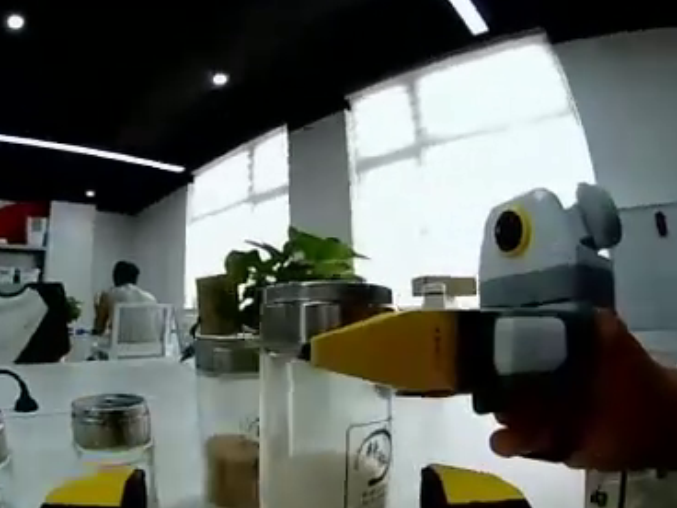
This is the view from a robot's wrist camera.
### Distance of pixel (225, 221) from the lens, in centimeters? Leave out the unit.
388.2

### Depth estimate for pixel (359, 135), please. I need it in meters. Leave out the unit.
2.952

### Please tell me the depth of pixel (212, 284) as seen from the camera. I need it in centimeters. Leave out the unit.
100.6

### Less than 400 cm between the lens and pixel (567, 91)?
Yes

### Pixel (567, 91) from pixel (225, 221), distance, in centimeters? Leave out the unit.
331.4

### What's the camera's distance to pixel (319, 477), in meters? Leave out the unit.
0.113

